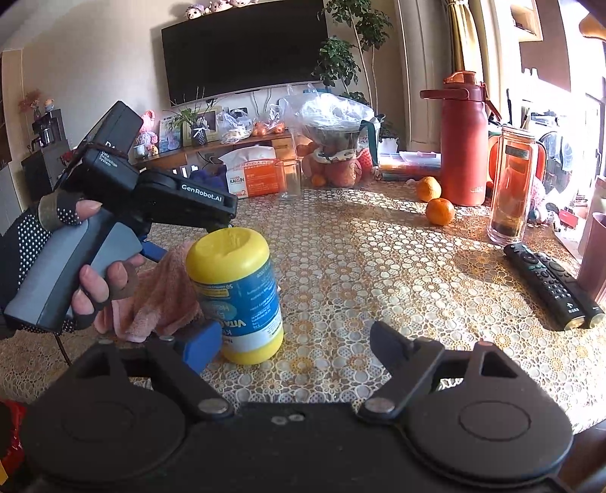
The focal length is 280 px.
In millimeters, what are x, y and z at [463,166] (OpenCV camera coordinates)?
(314, -173, 445)

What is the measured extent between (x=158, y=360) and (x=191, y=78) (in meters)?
2.210

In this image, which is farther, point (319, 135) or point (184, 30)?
point (184, 30)

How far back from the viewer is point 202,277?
17.9 cm

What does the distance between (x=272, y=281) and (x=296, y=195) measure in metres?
0.396

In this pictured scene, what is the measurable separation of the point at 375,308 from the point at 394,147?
1.704m

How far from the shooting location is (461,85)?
380mm

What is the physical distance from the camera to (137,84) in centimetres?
171.2

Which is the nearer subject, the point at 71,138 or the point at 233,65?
the point at 233,65

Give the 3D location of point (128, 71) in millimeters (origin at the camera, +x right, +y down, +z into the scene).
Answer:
(-1387, -1540, 1639)

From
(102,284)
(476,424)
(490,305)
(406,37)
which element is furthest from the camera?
(406,37)

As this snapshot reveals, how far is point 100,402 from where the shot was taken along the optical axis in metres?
0.048

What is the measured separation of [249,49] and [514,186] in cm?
194.0

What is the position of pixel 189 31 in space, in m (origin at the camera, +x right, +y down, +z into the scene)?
(-0.788, -1.661, 1.460)

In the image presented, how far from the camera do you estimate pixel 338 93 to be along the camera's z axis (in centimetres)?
172.2

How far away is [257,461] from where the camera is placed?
41 mm

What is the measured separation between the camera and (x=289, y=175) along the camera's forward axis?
1.827 ft

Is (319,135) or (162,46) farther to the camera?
(162,46)

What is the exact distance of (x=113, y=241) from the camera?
183 millimetres

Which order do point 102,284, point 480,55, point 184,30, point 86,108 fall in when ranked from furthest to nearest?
point 86,108 > point 184,30 > point 480,55 > point 102,284

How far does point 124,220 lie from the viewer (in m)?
0.194

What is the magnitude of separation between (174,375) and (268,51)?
81.89 inches

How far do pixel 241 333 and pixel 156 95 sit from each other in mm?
2345
